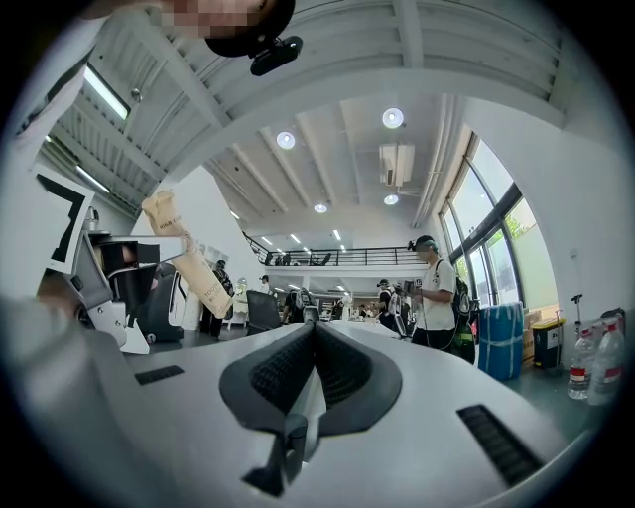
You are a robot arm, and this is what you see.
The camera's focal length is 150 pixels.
The wrapped toothbrush at pixel (189, 260) further away than the spot at (242, 301)?
A. No
B. Yes
=> A
The spot at (344, 283) further away than the spot at (253, 223)?
A. Yes
B. No
=> B
The spot at (369, 261) further away than the spot at (302, 261)?
A. No
B. Yes
=> A
The spot at (212, 150) further away than the spot at (243, 167)?
A. Yes
B. No
=> B
What distance separates the spot at (302, 261) from the wrapped toothbrush at pixel (189, 260)?
A. 4.2 m
B. 6.9 m
C. 2.6 m
D. 1.6 m
=> B
